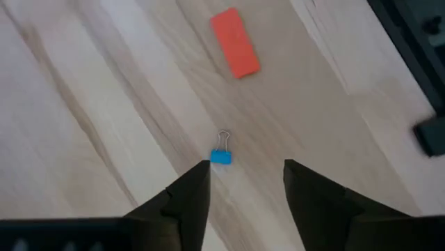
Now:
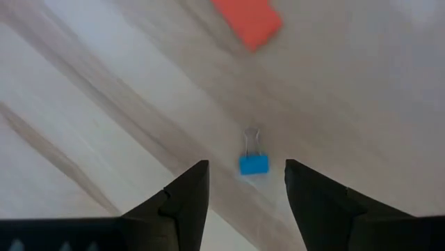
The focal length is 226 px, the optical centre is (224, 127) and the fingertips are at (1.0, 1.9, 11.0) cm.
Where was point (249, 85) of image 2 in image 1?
[231, 102]
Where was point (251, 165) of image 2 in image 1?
[218, 157]
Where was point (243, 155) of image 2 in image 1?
[214, 149]
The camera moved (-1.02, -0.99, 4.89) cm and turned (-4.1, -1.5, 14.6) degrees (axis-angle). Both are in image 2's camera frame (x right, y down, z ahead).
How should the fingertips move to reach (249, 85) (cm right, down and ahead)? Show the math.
In image 1: (231, 102)
Lens distortion: small
Corrected for the turn = (231, 102) rotated by (4.1, 1.5, -14.6) degrees = (228, 84)
Parallax in x = 228 − 249 = -21 px
Pixels from centre = 228 − 224 = 4 px
Depth = (focal length × move right − pixels from centre × move ahead) ÷ parallax = (226 × (-1.02) − 4 × 4.89) ÷ (-21) = (-230.52 − 19.56) ÷ (-21) = -250.08 ÷ (-21) = 11.9 cm
Right of the camera = (x − centre x) × depth ÷ focal length = (249 − 224) × 11.9 ÷ 226 = 1.3 cm
Down from the camera = (y − centre y) × depth ÷ focal length = (85 − 127) × 11.9 ÷ 226 = -2.2 cm
From the fingertips = (right, down, depth) − fingertips = (1.3, -2.2, 11.9) − (1.0, 1.9, 11.0) = (0.3, -4.1, 0.9) cm
Between the fingers? no
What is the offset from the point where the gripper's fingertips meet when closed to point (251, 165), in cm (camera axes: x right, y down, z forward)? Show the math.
In image 1: (218, 157)
Lens distortion: small
Corrected for the turn = (218, 157) rotated by (4.1, 1.5, -14.6) degrees = (230, 141)
Parallax in y = 141 − 165 = -24 px
Pixels from centre = 141 − 127 = 14 px
Depth = (focal length × move down − pixels from centre × move ahead) ÷ parallax = (226 × (-0.99) − 14 × 4.89) ÷ (-24) = (-223.74 − 68.46) ÷ (-24) = -292.2 ÷ (-24) = 12.2 cm
Right of the camera = (x − centre x) × depth ÷ focal length = (251 − 224) × 12.2 ÷ 226 = 1.5 cm
Down from the camera = (y − centre y) × depth ÷ focal length = (165 − 127) × 12.2 ÷ 226 = 2.1 cm
From the fingertips = (right, down, depth) − fingertips = (1.5, 2.1, 12.2) − (1.0, 1.9, 11.0) = (0.5, 0.2, 1.2) cm
Between the fingers? maybe
